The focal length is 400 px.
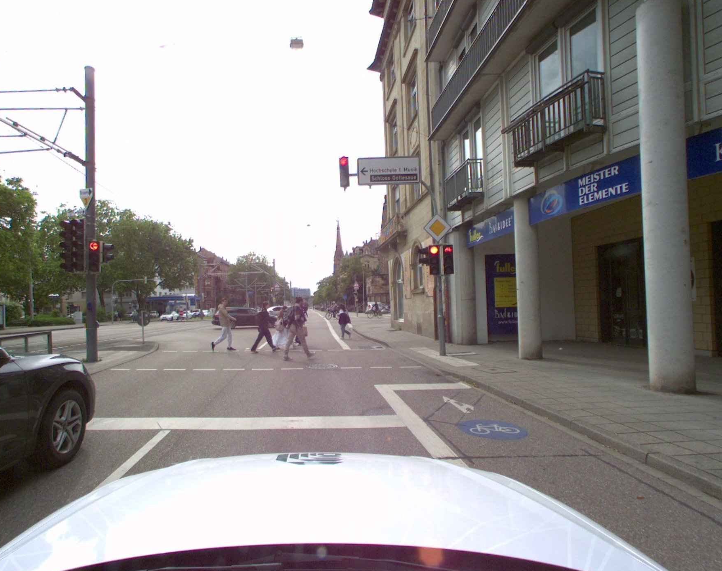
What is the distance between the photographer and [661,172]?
6636 millimetres

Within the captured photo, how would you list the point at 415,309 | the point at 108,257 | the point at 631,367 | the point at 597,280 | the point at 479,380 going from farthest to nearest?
the point at 415,309 > the point at 597,280 > the point at 108,257 > the point at 631,367 > the point at 479,380

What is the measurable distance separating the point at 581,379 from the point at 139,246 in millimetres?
74331

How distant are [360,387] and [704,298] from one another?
841 cm

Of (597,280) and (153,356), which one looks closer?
(153,356)

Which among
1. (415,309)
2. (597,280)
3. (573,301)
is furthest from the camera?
(415,309)

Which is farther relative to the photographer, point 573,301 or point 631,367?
point 573,301

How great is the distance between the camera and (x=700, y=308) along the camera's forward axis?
10.3 m

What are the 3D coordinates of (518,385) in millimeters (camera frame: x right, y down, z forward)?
(2509, 1630, 6934)

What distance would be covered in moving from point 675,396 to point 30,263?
48.4 metres

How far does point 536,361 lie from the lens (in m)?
9.69

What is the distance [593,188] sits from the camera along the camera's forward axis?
8.36m

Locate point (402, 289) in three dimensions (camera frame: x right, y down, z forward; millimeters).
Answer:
(2121, 254, 22863)

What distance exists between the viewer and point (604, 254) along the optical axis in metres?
13.6

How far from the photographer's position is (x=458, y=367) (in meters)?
9.19

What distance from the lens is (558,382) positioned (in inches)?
278

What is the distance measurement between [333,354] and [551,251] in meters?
8.21

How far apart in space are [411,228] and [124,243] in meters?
61.7

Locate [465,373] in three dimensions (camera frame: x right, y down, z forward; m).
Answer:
(1.97, 1.70, 8.09)

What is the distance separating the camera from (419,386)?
7.21m

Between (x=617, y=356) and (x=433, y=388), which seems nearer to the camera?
(x=433, y=388)

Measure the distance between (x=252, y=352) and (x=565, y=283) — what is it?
10.7 meters

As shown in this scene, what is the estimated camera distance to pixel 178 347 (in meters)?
14.2
